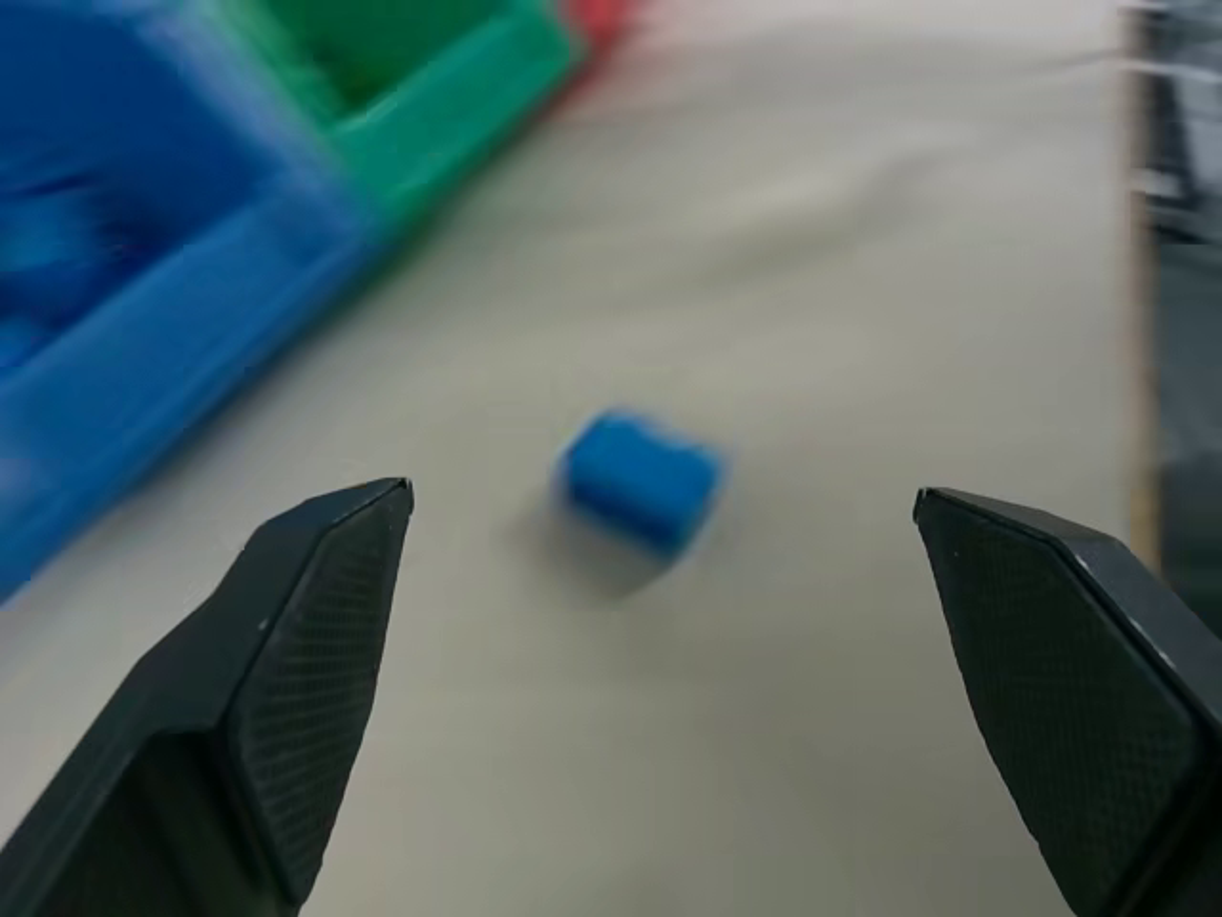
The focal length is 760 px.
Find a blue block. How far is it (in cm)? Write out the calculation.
Pixel: (642, 476)
Opposite edges: (571, 443), (705, 515)
Size in the image = sqrt((705 - 571)^2 + (515 - 443)^2) = 152 px
True size ≈ 3.4 cm
Depth = focal length * true size / size in the image = 760 * 3.4 / 152 = 17.0 cm
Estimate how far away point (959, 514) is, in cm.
9.2
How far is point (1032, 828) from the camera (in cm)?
7.5
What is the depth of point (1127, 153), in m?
0.259
